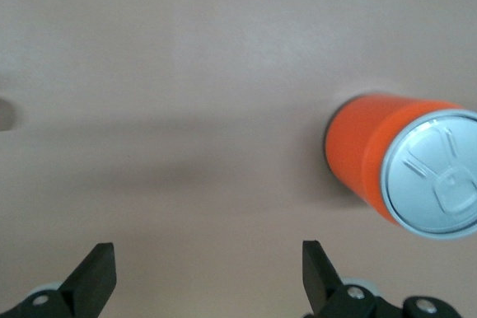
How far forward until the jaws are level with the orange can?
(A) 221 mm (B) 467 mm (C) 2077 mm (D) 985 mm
A
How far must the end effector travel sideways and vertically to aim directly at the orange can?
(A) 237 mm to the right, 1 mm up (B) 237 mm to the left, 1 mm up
A
